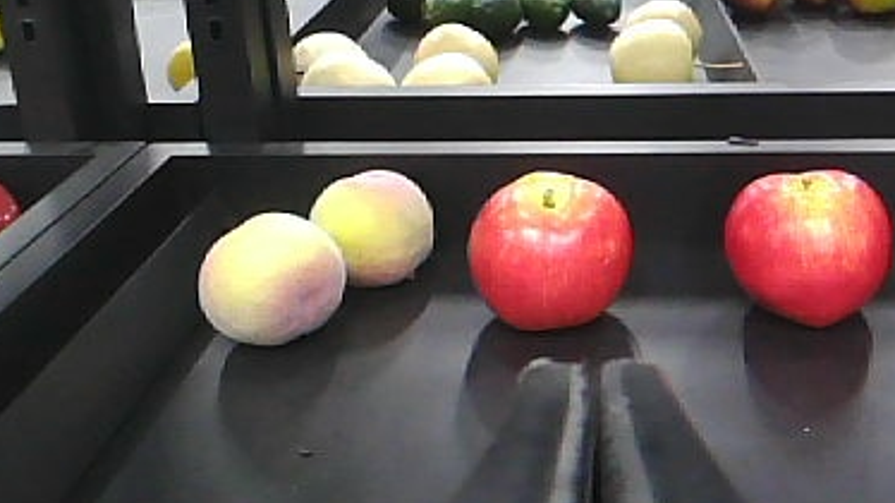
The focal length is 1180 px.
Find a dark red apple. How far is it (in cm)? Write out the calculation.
Position in the image: (805, 233)
Endpoints: (726, 249), (891, 249)
Size in the image = 891 - 726 = 165 px
True size ≈ 9.6 cm
Distance from the camera = focal length × true size / size in the image = 1180 × 9.6 / 165 = 68.7 cm
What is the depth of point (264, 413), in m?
0.644
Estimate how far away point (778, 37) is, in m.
1.271
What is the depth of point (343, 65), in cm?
96.4
